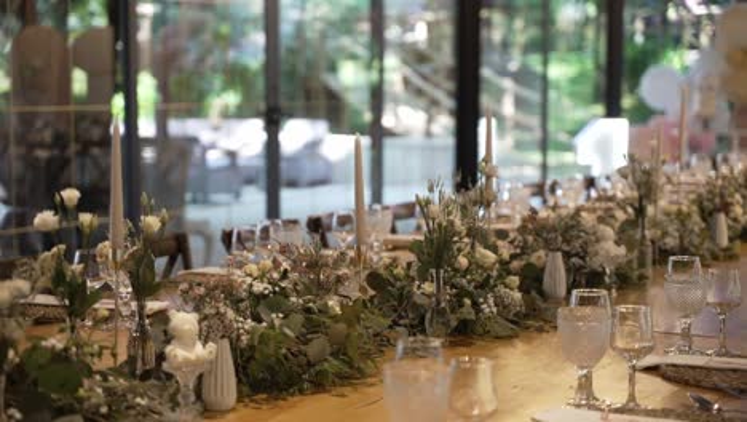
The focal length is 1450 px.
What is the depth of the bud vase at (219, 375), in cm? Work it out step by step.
Edges: (219, 339), (219, 411)
True span ≈ 12.8 cm
Apparent span = 411 − 339 = 72 px
Depth = focal length × true span ÷ apparent span = 1450 × 12.8 ÷ 72 = 257.8 cm
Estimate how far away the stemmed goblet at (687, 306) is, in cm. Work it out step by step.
Edges: (682, 255), (688, 353)
True span ≈ 21.2 cm
Apparent span = √((688 − 682)² + (353 − 255)²) = 98 px
Depth = focal length × true span ÷ apparent span = 1450 × 21.2 ÷ 98 = 313.7 cm
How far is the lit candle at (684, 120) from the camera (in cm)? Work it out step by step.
Edges: (684, 82), (682, 167)
True span ≈ 32.8 cm
Apparent span = √((684 − 682)² + (167 − 82)²) = 85 px
Depth = focal length × true span ÷ apparent span = 1450 × 32.8 ÷ 85 = 559.5 cm
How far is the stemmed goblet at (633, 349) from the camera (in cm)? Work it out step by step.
Edges: (632, 304), (632, 409)
True span ≈ 18.6 cm
Apparent span = 409 − 304 = 105 px
Depth = focal length × true span ÷ apparent span = 1450 × 18.6 ÷ 105 = 256.9 cm
